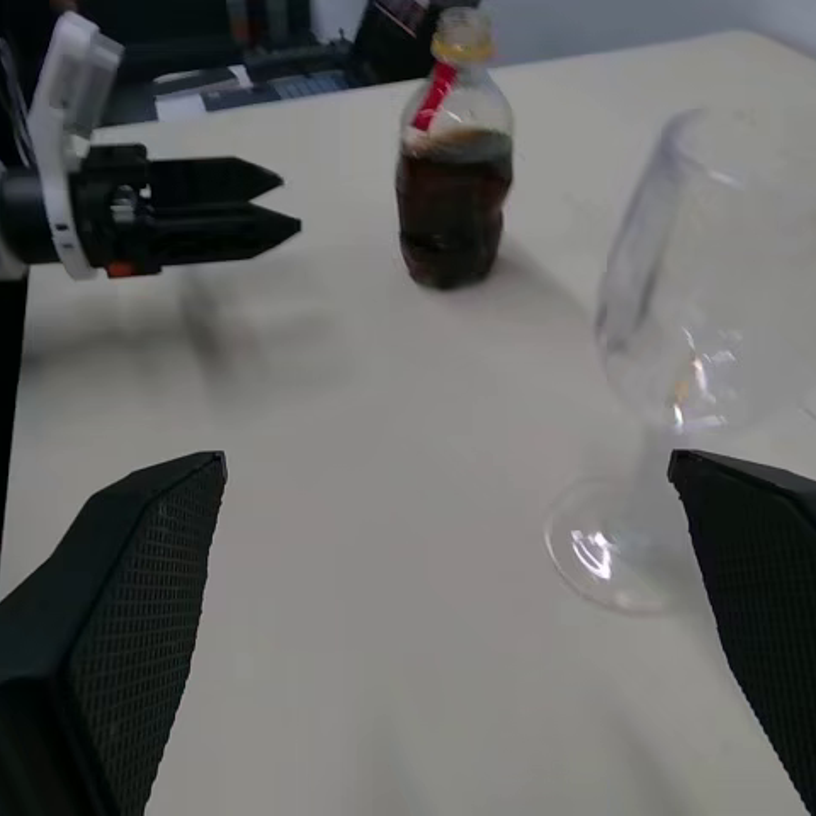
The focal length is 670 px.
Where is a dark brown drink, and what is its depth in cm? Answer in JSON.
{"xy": [454, 179], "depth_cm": 37.7}
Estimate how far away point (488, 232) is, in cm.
41.1
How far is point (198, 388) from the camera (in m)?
0.378
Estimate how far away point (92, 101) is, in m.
0.325
